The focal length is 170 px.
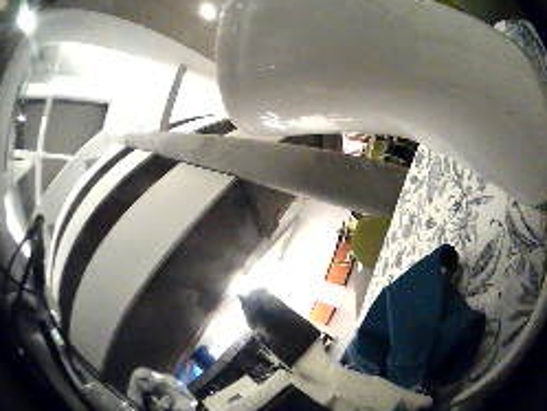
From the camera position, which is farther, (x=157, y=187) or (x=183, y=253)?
(x=157, y=187)

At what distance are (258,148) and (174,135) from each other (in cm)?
190.3

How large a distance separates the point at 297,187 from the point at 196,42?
341.3 centimetres

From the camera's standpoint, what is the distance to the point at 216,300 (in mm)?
2763

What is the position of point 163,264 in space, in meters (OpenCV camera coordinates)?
(-1.197, 0.685, 1.615)

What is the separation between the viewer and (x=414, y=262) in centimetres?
32.8

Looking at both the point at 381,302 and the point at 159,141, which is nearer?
the point at 381,302

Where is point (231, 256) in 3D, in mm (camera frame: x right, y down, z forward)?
(-692, 857, 2749)

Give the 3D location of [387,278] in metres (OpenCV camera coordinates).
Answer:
(0.362, 0.243, 0.457)

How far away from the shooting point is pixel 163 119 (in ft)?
10.46

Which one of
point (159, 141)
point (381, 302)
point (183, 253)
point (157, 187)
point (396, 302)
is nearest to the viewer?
point (396, 302)

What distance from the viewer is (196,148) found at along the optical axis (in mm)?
2423

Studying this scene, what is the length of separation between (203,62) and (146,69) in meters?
1.64

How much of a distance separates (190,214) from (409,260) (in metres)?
2.08

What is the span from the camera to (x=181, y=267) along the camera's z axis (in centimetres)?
185.6

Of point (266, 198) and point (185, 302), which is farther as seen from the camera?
point (266, 198)

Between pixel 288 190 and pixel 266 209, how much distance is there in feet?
3.90

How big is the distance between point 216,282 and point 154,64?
5117 millimetres

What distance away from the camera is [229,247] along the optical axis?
261.0 centimetres

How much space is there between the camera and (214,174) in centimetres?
237.8

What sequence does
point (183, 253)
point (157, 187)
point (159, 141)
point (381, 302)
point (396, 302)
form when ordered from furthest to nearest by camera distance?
1. point (159, 141)
2. point (157, 187)
3. point (183, 253)
4. point (381, 302)
5. point (396, 302)

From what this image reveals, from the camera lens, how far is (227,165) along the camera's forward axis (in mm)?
2222

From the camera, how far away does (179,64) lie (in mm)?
2799
